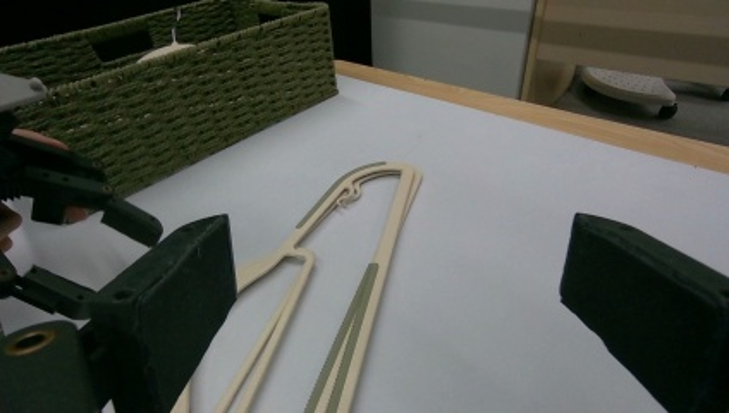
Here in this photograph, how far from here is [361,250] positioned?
0.993 feet

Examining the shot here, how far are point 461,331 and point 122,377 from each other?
21.2cm

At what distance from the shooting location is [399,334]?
0.241 m

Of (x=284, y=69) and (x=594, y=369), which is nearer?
(x=594, y=369)

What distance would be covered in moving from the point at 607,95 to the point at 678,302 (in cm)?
192.3

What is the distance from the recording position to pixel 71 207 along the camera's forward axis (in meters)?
0.247

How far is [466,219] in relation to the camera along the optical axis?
0.318 m

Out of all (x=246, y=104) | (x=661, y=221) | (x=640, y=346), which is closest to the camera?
(x=640, y=346)

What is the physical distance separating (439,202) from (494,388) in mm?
169

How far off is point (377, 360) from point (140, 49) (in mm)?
609

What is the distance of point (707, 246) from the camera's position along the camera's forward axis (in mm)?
270

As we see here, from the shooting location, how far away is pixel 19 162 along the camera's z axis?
228mm

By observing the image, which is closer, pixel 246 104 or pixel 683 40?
pixel 246 104

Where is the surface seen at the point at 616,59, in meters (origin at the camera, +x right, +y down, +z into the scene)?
(0.829, -0.482, 1.217)

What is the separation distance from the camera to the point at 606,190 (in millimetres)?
330

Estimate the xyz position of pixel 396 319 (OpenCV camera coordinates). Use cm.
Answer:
(2.2, 7.6, 25.0)

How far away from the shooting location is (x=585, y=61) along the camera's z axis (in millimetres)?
1282
